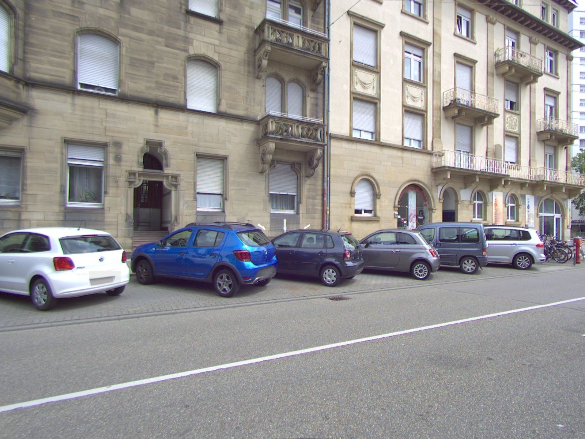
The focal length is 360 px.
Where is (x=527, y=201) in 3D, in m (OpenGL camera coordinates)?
(16.77, 1.23, -25.02)

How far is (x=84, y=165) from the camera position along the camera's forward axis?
1286 centimetres

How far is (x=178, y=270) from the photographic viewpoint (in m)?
8.84

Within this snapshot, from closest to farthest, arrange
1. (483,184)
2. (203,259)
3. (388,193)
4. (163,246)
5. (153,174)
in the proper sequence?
(203,259) → (163,246) → (153,174) → (388,193) → (483,184)

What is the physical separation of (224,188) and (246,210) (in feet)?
4.05

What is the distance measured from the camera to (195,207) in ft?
46.2

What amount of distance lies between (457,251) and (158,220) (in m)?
12.3

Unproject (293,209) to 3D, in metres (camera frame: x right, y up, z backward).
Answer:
(0.04, 0.44, -16.27)

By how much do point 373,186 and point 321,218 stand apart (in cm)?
362

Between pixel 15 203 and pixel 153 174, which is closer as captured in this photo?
pixel 15 203

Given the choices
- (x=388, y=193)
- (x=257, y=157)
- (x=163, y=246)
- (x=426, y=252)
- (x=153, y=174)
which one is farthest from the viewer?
(x=388, y=193)

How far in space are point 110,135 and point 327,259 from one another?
8.60m

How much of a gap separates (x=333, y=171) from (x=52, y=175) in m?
10.9

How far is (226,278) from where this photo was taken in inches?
325

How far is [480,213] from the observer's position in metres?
22.8

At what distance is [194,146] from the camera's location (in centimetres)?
1395

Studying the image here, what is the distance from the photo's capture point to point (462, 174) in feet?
70.5

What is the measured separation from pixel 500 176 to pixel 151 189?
795 inches

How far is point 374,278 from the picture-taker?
35.3ft

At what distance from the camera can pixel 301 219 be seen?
1618 cm

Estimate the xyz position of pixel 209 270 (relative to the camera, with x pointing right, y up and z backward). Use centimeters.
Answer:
(-192, -115, -844)

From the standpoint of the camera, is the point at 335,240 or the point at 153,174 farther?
the point at 153,174

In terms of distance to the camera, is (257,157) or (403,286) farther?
(257,157)
